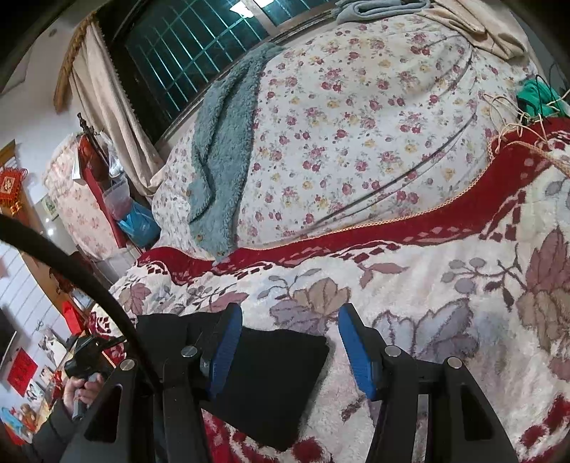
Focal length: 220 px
distance from camera to the floral quilt @ x=356, y=125: 44.7 cm.
camera range to the fluffy grey-blue garment @ x=221, y=142: 61.9 cm.
sensor-to-flowered blanket @ x=445, y=321 distance: 17.4 cm.
the spot at pixel x=368, y=159 distance from viewpoint: 43.0 cm.
